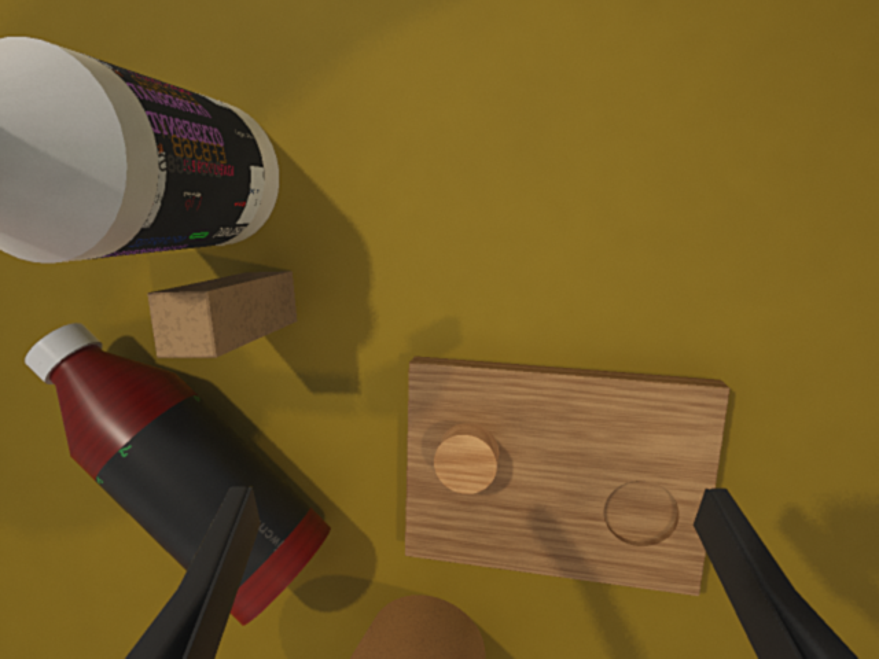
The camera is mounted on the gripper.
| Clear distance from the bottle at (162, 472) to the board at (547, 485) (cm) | 3.8 |
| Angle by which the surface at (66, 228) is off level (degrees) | 54 |
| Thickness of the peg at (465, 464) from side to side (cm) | 2.9 |
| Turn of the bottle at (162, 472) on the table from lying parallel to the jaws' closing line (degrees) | 44 |
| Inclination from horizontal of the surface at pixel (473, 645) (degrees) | 83 |
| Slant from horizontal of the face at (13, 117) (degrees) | 54 |
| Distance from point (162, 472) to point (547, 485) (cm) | 17.5 |
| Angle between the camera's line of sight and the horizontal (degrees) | 74 |
